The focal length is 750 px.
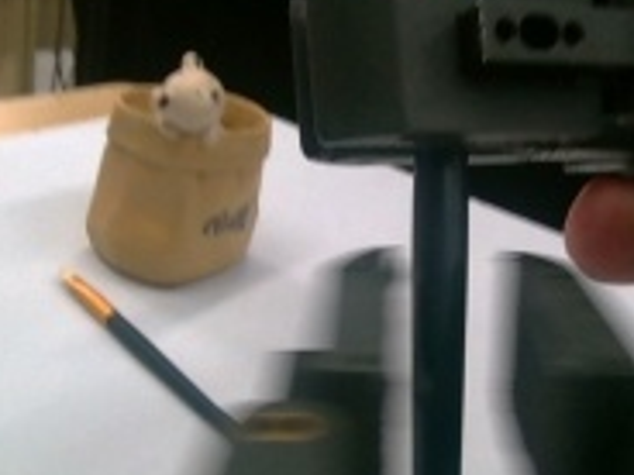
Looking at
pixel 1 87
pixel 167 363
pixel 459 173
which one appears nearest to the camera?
pixel 459 173

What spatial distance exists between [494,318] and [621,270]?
0.28 m

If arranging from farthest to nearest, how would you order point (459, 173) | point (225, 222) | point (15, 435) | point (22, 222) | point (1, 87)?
1. point (1, 87)
2. point (22, 222)
3. point (225, 222)
4. point (15, 435)
5. point (459, 173)

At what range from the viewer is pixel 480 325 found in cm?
39.1

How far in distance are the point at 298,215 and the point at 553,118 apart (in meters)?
0.38

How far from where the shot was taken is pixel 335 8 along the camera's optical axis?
9.4cm

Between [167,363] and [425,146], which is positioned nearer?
[425,146]

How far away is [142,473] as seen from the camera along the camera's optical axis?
0.821 ft

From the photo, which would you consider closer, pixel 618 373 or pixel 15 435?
pixel 618 373

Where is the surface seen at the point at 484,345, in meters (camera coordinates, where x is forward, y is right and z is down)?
(0.371, 0.085, 0.055)

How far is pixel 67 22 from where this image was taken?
5.995 feet

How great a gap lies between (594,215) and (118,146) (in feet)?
0.85

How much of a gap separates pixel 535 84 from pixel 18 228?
33.6 centimetres

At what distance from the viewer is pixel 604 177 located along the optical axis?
132 millimetres

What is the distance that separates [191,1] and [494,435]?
1.21 m

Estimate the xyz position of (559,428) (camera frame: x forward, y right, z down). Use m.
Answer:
(0.076, 0.026, 0.020)

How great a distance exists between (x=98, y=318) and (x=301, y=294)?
0.338 ft

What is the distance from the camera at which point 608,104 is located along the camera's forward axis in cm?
10.3

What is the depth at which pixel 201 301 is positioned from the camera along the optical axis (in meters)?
0.36

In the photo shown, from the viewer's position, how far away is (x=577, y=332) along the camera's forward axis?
0.08 metres

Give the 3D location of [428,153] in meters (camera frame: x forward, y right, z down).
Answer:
(0.089, 0.014, -0.010)

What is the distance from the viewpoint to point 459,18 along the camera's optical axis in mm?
93

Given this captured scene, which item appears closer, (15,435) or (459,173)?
(459,173)
